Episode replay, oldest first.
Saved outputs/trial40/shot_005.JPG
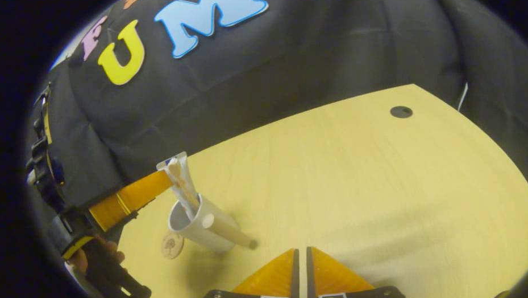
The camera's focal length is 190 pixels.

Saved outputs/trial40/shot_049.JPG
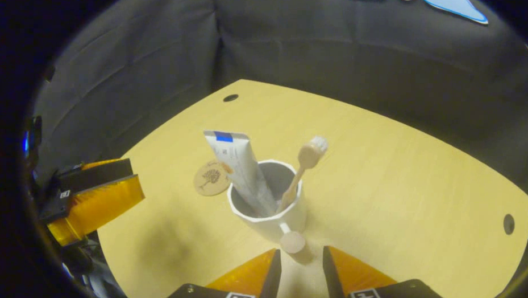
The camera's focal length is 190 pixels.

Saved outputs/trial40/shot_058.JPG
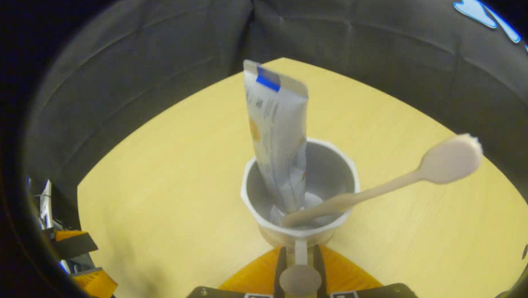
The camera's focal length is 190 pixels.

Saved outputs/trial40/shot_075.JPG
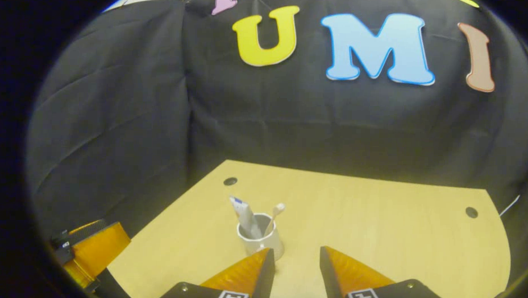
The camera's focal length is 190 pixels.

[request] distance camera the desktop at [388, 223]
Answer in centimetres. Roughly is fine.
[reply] 37 cm
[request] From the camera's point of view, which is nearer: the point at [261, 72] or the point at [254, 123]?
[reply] the point at [261, 72]
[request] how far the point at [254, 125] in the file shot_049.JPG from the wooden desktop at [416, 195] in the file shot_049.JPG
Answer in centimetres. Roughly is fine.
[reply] 40 cm
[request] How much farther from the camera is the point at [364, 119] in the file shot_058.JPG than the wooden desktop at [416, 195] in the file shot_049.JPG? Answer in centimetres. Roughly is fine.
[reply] 11 cm
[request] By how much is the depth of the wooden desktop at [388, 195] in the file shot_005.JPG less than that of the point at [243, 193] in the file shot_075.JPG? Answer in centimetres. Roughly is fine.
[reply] 42 cm
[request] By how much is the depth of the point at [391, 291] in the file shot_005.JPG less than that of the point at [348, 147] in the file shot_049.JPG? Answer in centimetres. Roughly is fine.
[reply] 28 cm
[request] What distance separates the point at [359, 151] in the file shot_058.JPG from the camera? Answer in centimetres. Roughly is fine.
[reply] 26 cm
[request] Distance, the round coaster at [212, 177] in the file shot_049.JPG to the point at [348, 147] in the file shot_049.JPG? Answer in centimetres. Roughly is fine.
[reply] 28 cm
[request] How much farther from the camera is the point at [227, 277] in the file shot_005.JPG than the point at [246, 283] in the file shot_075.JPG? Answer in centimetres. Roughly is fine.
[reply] 14 cm
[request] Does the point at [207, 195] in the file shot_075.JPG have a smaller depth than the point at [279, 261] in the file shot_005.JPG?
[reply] no
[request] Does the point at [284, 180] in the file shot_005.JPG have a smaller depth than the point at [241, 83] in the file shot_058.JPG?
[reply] yes
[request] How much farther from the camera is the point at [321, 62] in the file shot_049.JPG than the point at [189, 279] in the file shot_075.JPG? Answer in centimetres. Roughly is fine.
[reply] 24 cm
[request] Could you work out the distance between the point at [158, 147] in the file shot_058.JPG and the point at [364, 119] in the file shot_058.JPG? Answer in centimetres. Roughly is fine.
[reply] 42 cm
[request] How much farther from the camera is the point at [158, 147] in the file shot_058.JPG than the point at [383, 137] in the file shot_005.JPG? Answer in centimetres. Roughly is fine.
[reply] 5 cm
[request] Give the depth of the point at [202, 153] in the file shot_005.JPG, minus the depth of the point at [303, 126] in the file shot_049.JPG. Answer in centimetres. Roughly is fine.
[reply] 20 cm
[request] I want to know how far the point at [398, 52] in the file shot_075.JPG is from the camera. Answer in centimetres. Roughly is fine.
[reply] 37 cm
